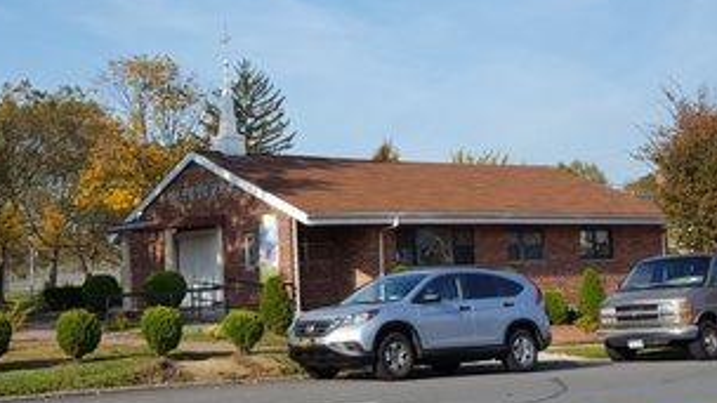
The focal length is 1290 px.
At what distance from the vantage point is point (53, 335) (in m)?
26.6

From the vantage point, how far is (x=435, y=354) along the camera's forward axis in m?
19.7

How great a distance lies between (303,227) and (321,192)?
4.28 ft

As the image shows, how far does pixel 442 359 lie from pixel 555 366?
3308mm

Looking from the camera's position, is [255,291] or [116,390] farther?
[255,291]

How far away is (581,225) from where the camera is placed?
124 ft

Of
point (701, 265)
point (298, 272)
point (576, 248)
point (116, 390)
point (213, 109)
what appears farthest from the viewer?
point (213, 109)

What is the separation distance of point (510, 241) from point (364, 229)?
4.95m

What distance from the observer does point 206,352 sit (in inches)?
864

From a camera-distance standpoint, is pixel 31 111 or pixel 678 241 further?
pixel 31 111

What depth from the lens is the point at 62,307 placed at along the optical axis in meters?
36.8

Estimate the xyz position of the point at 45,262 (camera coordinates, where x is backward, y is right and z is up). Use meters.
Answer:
(-73.06, -17.88, -3.56)

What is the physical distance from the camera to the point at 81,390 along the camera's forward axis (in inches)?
691

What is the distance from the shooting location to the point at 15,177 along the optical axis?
57384 mm

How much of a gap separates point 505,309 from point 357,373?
254cm

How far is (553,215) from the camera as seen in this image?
36663 millimetres

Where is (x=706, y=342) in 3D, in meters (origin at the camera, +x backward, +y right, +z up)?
(-23.31, 5.98, -2.43)

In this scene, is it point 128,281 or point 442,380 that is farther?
point 128,281

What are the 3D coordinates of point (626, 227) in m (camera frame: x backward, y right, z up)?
(-39.24, 7.83, -0.74)

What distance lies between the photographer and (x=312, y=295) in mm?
32662

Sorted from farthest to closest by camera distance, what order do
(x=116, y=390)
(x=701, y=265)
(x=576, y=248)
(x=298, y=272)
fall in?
(x=576, y=248) → (x=298, y=272) → (x=701, y=265) → (x=116, y=390)

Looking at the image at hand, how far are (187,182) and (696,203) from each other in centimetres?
1367

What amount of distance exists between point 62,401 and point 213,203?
19.1m
